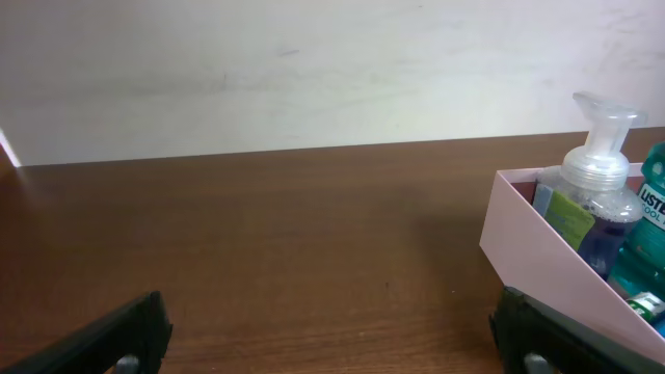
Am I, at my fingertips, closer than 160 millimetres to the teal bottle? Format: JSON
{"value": false}
